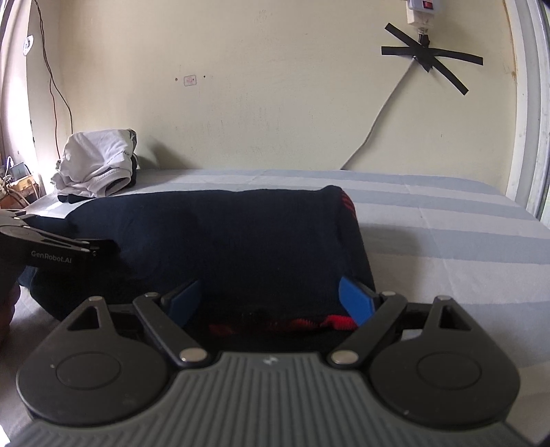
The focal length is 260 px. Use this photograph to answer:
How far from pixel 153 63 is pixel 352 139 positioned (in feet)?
1.477

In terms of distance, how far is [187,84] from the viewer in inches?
17.29

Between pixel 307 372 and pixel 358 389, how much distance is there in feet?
0.042

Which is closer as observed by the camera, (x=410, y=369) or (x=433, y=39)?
(x=410, y=369)

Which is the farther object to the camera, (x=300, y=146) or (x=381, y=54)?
(x=300, y=146)

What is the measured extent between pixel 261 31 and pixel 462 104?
36.9cm

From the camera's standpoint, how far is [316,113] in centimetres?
40.0

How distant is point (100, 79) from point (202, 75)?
0.349 metres

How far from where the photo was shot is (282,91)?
399mm

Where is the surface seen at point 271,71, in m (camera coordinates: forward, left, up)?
(0.388, 0.003, 0.267)

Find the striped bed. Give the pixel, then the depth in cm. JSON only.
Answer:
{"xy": [447, 241], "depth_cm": 24.4}

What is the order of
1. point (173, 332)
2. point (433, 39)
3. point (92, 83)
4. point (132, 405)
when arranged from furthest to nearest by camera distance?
point (92, 83), point (433, 39), point (173, 332), point (132, 405)

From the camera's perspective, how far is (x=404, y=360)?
52mm

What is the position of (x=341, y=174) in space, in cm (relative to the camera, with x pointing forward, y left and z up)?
(43.2, -12.0, 8.9)

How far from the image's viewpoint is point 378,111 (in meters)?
0.365

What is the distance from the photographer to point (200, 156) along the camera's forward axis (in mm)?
503

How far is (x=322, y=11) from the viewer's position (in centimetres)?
31.2

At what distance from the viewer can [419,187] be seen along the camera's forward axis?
391 mm
